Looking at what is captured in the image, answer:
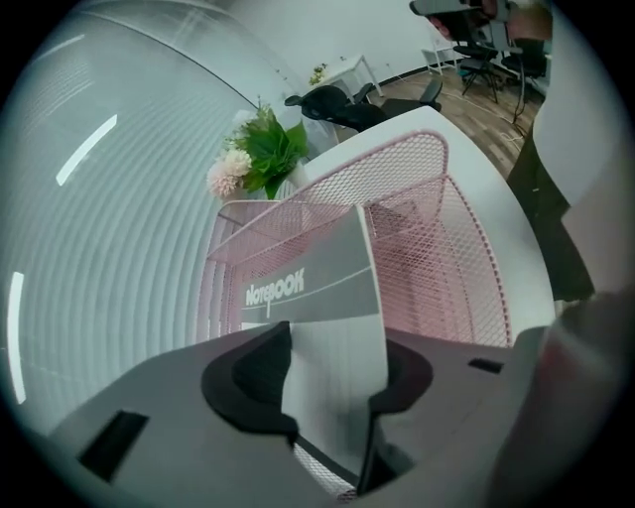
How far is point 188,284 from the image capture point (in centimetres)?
20.9

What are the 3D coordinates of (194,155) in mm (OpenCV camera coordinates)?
(-286, -226, 253)

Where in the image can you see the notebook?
(317, 288)

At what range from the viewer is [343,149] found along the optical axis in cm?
53.5

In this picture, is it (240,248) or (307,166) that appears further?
(307,166)

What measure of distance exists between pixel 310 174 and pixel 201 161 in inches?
17.05

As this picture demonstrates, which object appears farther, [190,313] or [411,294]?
[411,294]

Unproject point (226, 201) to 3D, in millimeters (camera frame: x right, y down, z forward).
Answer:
(-172, -95, 249)

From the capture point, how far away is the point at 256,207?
0.249 meters

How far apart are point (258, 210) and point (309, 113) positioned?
2.225ft

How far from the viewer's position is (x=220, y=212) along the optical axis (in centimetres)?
25.4

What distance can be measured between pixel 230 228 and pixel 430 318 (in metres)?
0.429

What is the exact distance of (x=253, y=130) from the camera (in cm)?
23.6

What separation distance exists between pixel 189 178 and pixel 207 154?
0.095m

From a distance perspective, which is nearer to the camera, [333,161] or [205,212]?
[205,212]

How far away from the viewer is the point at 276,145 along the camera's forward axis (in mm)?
248

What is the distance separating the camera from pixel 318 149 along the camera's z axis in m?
1.046

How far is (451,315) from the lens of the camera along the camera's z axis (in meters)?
0.215
